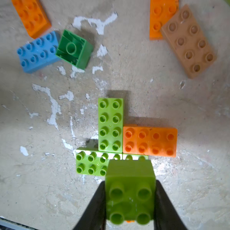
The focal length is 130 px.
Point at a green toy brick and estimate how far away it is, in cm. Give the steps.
Position in the image: (110, 125)
Endpoints: (110, 152), (110, 98)
Size in pixels = 152 − 98 = 54 px
True size ≈ 6.3 cm
Distance = focal length × true size ÷ size in pixels = 130 × 6.3 ÷ 54 = 15.2 cm
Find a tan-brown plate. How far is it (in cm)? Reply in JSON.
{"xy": [188, 42], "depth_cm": 13.9}
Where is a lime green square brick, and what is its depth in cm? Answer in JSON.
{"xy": [130, 195], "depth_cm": 7.9}
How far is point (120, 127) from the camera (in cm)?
15.8
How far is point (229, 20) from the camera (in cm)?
14.5
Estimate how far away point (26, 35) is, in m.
0.187
